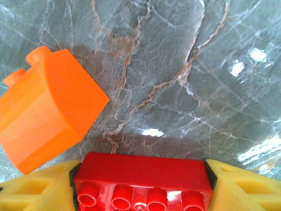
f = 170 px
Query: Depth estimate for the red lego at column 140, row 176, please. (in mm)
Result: 79 millimeters
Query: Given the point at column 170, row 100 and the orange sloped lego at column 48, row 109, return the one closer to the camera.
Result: the orange sloped lego at column 48, row 109
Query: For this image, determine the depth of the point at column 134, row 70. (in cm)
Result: 7.3 centimeters
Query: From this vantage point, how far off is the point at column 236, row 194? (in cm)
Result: 6.2 centimeters
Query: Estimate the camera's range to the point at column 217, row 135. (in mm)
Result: 82 millimeters
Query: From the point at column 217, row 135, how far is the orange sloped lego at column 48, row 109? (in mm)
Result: 73 millimeters
